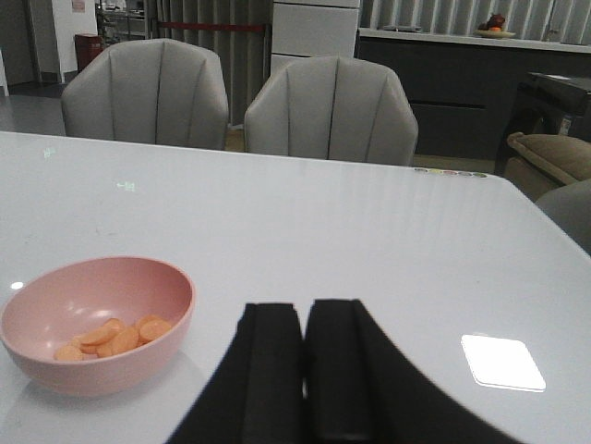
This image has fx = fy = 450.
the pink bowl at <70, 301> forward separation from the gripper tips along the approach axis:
225 millimetres.
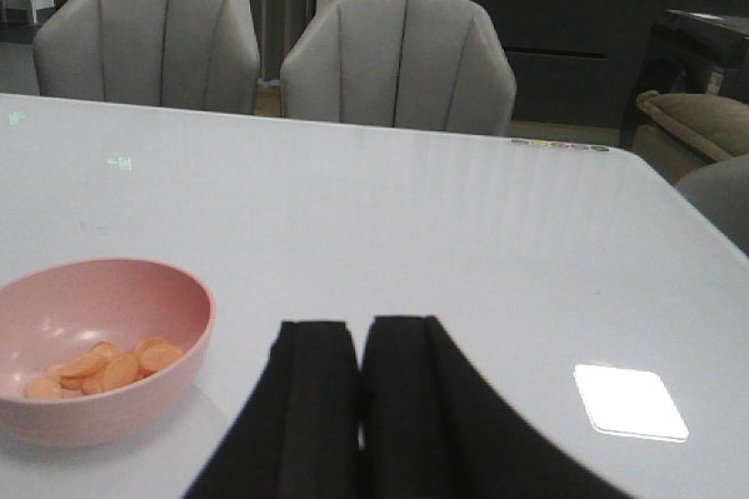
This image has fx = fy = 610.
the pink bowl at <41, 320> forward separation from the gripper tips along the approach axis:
228 millimetres.
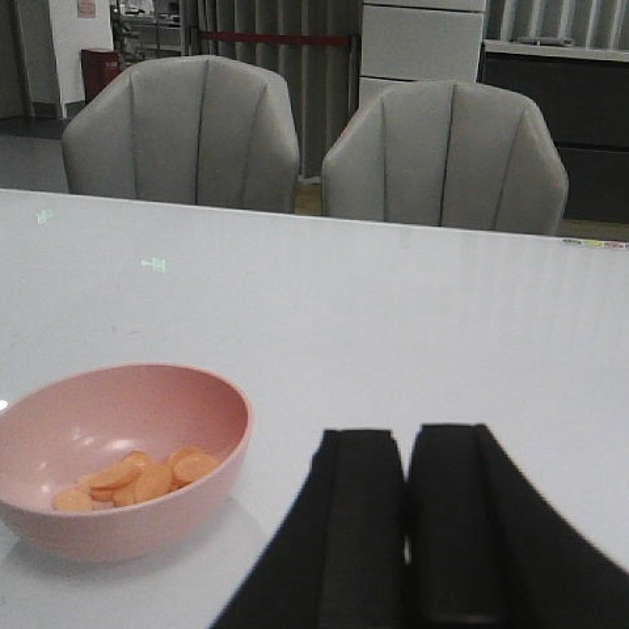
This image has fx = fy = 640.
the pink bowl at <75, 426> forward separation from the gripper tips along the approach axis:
226 millimetres.
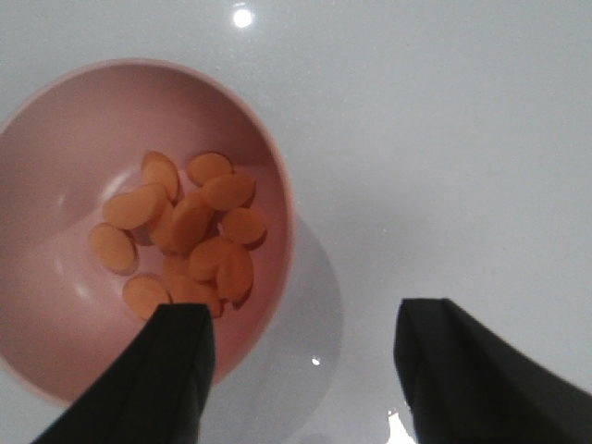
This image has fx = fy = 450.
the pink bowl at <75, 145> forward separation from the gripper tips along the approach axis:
98 millimetres.
